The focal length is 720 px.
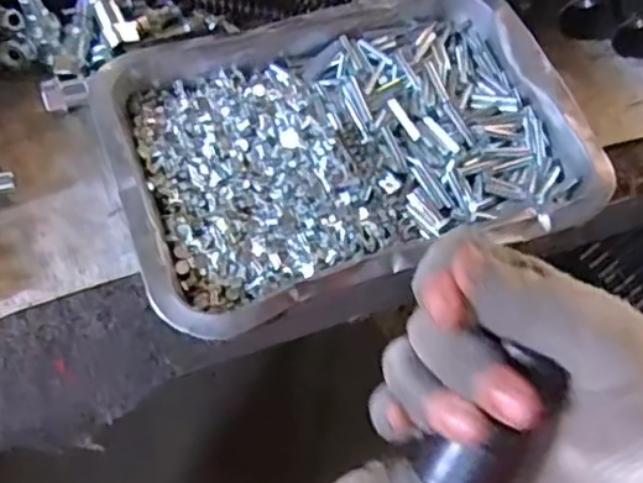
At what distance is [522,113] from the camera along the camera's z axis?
1.385ft

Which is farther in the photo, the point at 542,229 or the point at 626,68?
the point at 626,68

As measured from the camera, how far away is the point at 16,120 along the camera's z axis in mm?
435

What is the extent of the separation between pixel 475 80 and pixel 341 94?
8.5 cm

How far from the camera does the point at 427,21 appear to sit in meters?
0.456

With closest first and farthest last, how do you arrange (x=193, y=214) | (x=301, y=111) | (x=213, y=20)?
(x=193, y=214)
(x=301, y=111)
(x=213, y=20)

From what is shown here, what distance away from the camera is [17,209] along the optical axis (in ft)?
1.292

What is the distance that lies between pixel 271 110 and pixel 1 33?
0.170 meters

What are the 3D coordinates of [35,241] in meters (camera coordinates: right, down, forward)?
(-0.150, 0.000, 0.383)

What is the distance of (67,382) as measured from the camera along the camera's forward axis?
346mm

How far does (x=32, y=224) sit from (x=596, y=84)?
356mm

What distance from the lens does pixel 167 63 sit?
0.420 m

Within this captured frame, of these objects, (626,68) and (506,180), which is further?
(626,68)

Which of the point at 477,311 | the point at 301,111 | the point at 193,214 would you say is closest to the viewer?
the point at 477,311

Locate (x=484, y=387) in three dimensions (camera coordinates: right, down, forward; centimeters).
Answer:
(5.1, 4.6, 22.6)

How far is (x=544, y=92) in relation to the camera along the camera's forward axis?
1.365 feet

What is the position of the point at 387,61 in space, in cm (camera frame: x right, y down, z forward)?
(4.0, -10.8, 42.9)

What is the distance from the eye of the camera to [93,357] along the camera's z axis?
352 mm

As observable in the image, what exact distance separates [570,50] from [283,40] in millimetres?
193

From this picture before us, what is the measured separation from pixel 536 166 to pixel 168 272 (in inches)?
8.36

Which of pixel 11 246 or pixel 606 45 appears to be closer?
pixel 11 246

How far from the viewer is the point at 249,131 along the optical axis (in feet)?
1.320

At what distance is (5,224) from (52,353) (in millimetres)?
82
